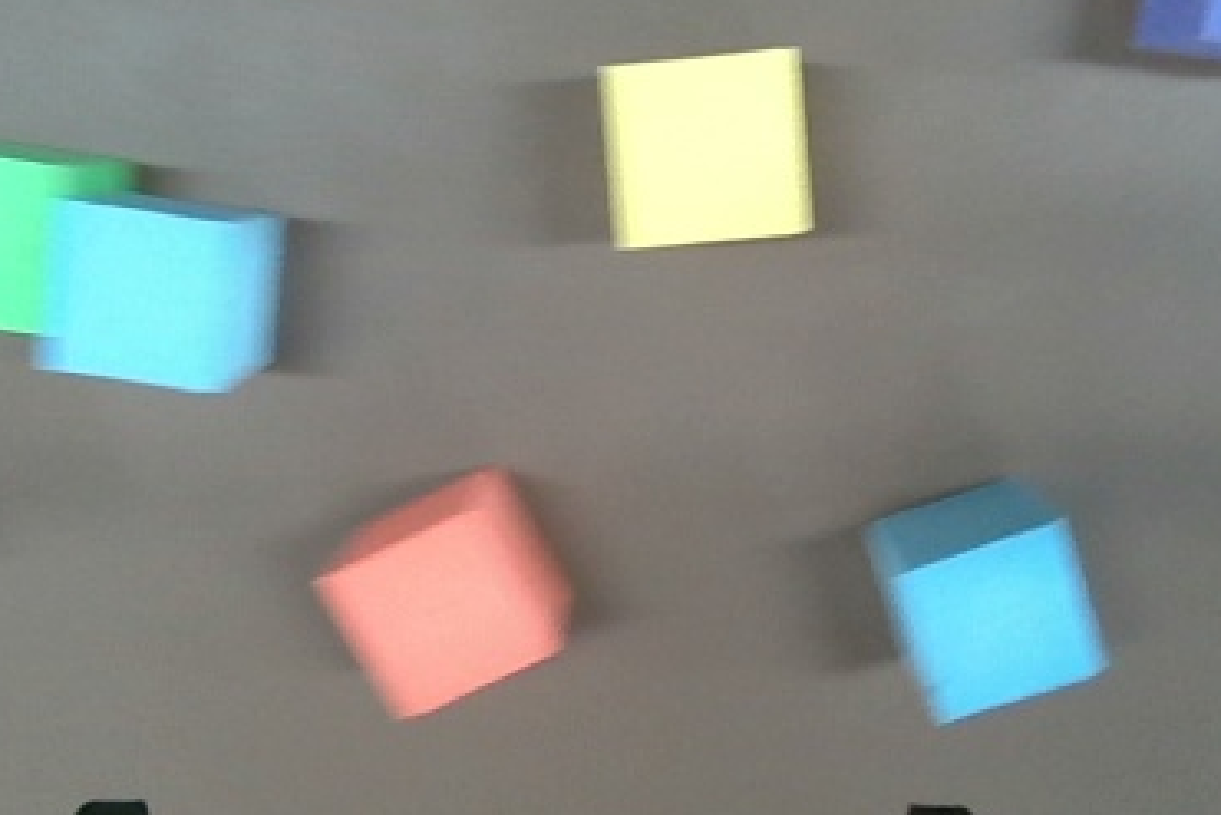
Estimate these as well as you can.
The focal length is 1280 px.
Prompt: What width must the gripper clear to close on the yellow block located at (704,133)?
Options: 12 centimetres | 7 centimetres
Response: 7 centimetres

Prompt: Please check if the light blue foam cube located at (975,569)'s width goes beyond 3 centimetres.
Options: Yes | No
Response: Yes

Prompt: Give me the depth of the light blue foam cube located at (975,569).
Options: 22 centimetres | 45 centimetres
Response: 45 centimetres

